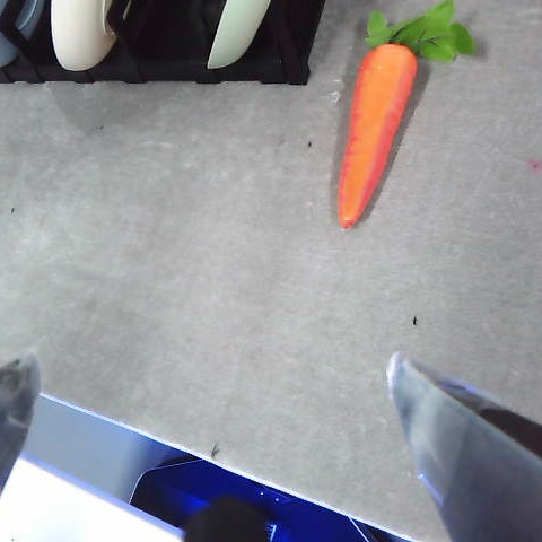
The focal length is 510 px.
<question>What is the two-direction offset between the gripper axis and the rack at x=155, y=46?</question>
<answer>60 millimetres to the left, 94 millimetres up</answer>
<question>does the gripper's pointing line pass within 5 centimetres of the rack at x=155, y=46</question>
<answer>No</answer>
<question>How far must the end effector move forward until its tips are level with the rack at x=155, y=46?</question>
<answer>Approx. 419 millimetres</answer>
